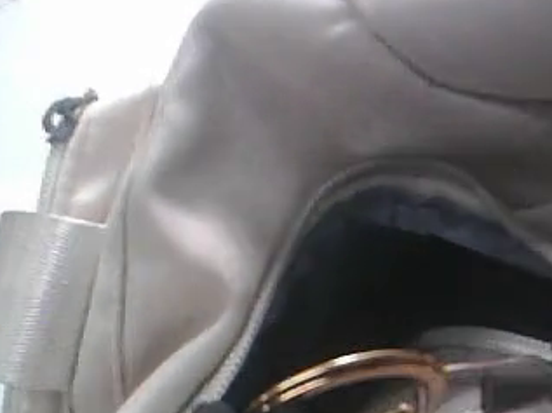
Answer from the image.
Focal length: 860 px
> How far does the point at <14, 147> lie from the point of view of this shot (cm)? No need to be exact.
About 34 cm.
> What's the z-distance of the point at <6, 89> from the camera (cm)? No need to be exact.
About 35 cm.
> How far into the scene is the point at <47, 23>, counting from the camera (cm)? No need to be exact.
About 35 cm.
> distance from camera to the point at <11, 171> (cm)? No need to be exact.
About 34 cm.
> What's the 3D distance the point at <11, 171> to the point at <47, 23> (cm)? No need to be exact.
About 6 cm.
